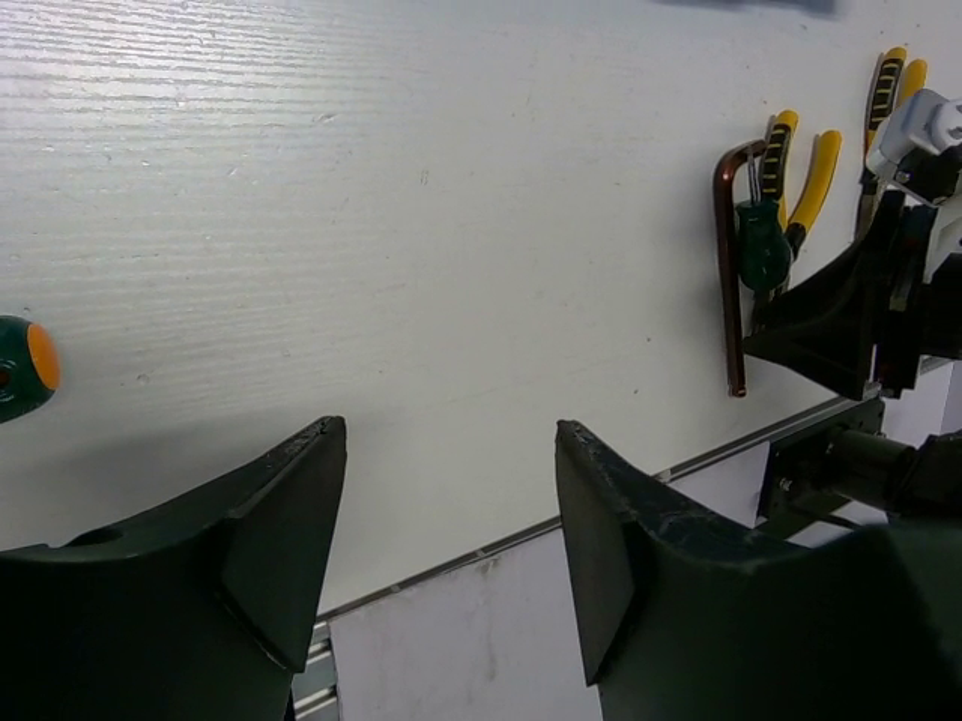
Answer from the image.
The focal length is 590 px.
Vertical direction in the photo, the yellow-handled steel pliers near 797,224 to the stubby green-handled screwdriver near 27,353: down.
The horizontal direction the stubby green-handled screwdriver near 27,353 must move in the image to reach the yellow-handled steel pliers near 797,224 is right.
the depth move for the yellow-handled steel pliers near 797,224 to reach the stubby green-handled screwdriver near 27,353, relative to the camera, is closer
